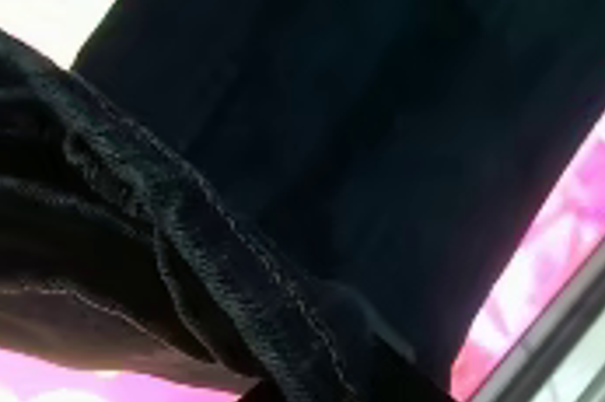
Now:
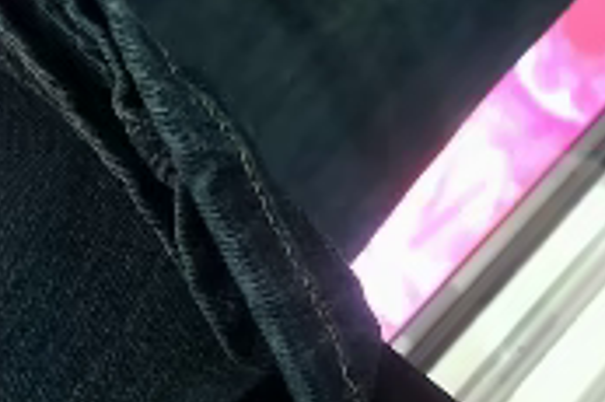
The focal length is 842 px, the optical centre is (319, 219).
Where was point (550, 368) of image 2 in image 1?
out of view
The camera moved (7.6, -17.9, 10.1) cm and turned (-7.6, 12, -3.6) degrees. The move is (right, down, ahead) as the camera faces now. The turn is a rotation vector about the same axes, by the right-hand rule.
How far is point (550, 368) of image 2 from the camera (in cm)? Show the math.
In image 1: out of view, so can't triangulate
Depth ≈ 51.2 cm
